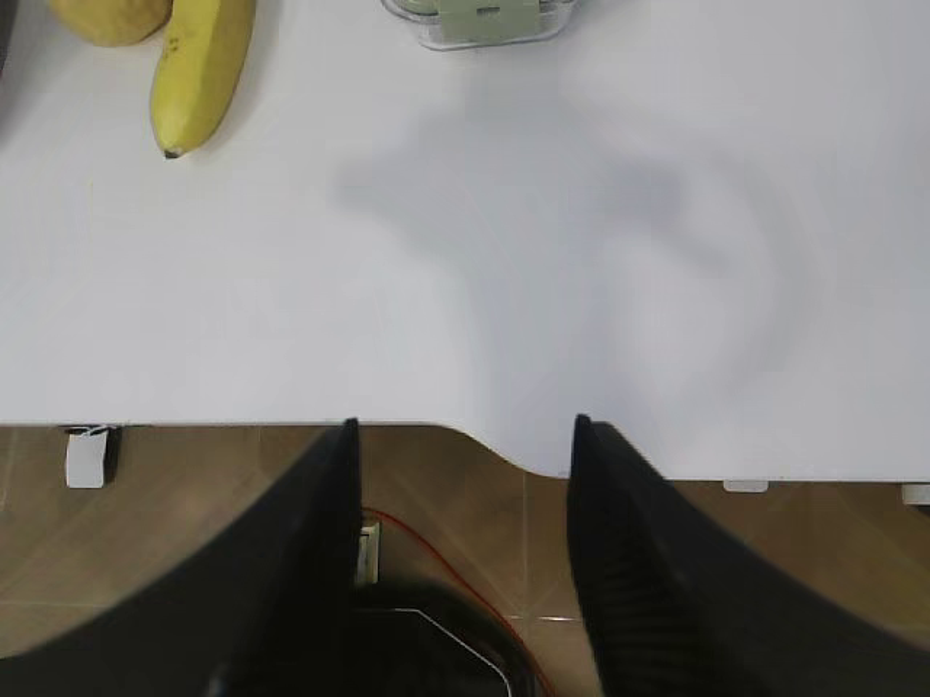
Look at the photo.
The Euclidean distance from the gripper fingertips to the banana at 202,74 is 12.0 inches.
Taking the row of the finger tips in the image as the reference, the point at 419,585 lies below it.
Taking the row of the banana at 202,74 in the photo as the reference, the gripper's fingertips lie below it.
